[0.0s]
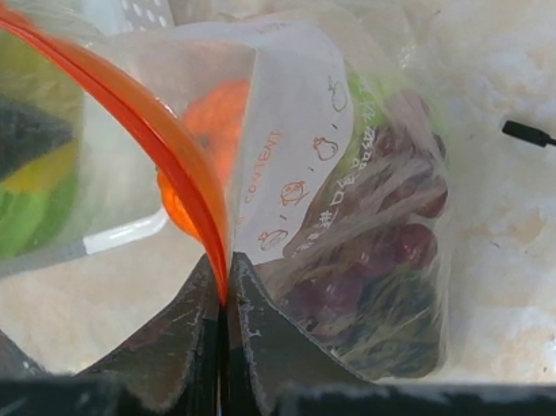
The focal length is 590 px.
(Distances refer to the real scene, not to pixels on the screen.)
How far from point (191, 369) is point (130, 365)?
0.008 m.
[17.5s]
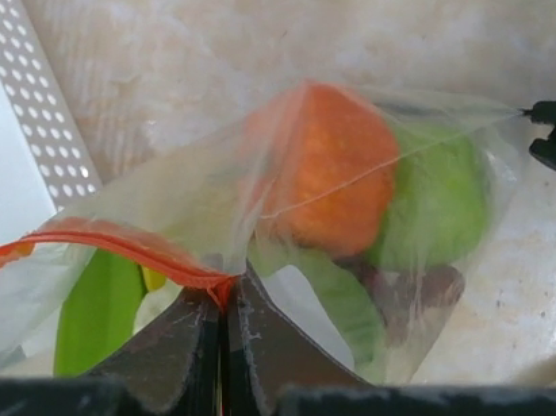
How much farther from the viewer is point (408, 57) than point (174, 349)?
0.286 m.
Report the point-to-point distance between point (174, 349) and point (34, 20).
0.435 m.
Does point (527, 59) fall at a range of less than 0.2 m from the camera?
Nope.
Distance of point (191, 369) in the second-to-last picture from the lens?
0.078 m.
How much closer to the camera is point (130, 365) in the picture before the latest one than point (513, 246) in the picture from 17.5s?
0.285 m.
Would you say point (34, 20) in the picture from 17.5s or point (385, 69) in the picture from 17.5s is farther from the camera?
Point (34, 20) in the picture from 17.5s.
